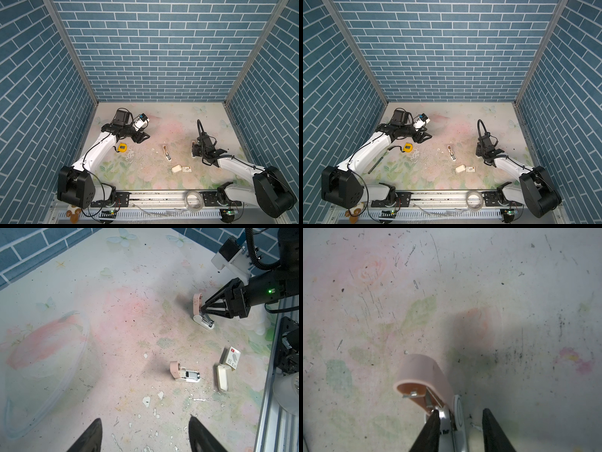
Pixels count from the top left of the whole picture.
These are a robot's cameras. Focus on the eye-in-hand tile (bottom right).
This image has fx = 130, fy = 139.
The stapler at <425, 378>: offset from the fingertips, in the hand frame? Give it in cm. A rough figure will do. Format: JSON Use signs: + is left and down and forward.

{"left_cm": 2, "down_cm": -4, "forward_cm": -1}

